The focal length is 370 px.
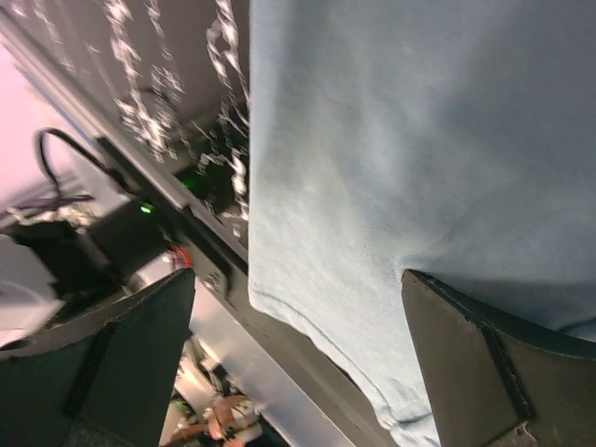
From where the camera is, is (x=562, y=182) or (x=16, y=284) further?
(x=16, y=284)

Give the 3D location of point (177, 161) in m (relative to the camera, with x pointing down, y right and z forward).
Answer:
(-0.048, -0.090, 0.262)

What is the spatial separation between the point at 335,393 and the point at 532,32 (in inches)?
11.78

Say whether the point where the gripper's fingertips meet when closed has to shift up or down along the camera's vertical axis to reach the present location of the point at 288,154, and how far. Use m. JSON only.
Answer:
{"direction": "up", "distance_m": 0.049}

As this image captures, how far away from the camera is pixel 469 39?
83 mm

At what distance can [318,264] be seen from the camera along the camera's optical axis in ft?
0.601

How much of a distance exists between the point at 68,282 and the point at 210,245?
0.111 meters

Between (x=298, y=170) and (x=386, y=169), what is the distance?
43mm

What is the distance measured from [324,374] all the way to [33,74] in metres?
0.459

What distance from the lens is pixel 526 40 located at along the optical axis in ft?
0.250

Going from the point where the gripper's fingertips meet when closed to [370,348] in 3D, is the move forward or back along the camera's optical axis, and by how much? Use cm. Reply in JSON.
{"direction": "forward", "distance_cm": 5.1}

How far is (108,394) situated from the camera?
0.271 ft

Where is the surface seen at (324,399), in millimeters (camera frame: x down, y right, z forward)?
(163, 21, 342)

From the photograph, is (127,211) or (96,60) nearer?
(96,60)

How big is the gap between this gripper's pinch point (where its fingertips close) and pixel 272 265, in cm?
6.5

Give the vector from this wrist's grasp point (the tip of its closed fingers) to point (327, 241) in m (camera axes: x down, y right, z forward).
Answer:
(-0.013, 0.013, 0.018)

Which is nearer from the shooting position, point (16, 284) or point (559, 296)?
point (559, 296)

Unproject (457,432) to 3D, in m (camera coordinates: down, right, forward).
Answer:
(0.056, 0.043, 0.099)

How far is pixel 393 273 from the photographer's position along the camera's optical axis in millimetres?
149

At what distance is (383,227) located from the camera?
13.7cm

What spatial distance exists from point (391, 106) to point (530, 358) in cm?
7.4

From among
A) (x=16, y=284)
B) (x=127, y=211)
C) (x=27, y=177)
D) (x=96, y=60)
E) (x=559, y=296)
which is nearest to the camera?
(x=559, y=296)

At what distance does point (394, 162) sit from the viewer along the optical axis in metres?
0.117

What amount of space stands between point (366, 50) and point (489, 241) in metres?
0.067

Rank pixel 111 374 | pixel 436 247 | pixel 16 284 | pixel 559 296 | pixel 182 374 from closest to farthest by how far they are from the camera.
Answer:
1. pixel 111 374
2. pixel 559 296
3. pixel 436 247
4. pixel 16 284
5. pixel 182 374

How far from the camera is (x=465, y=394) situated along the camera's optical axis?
9.4 centimetres

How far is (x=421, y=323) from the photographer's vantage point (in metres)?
0.127
